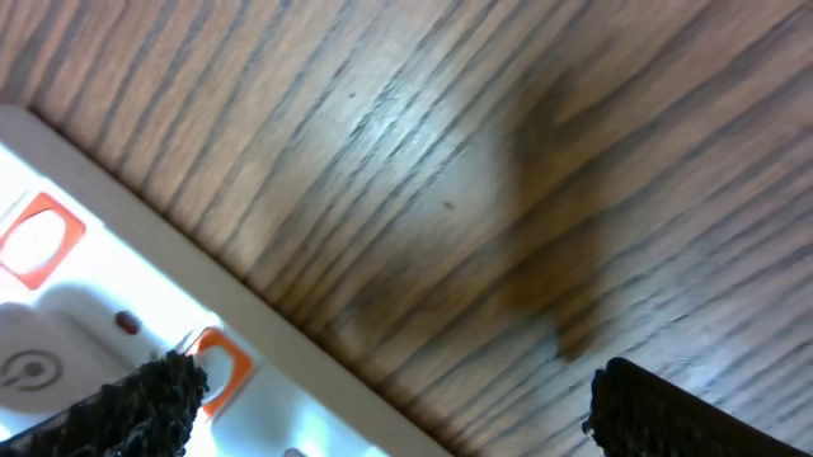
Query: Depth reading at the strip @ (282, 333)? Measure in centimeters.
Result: 11.5 centimeters
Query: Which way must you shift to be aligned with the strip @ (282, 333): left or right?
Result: left
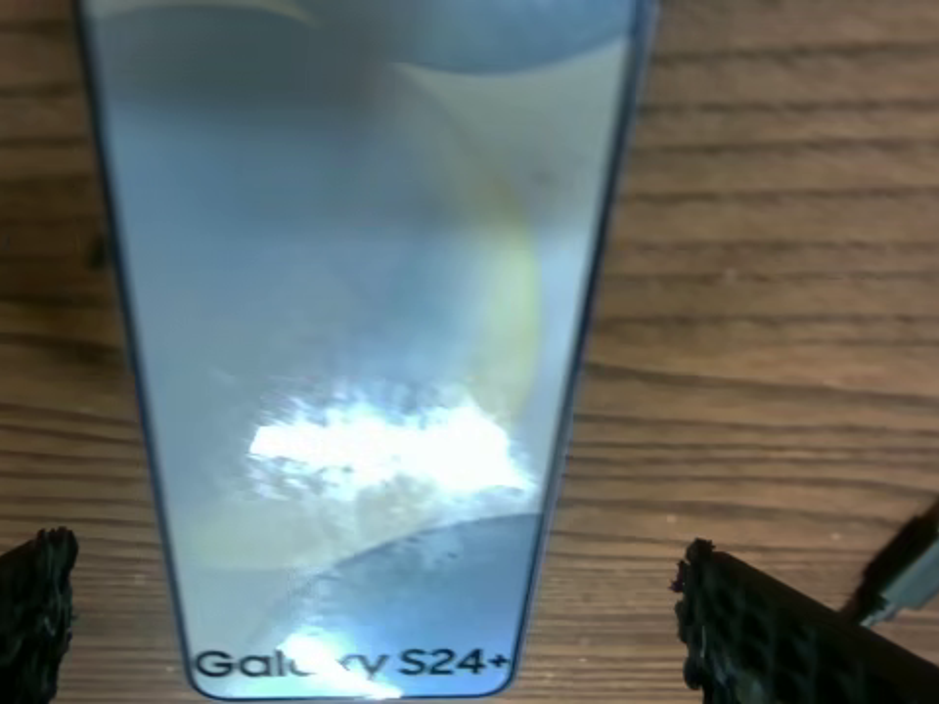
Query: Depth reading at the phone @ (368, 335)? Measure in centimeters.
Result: 10.4 centimeters
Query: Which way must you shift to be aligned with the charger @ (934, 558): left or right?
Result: right
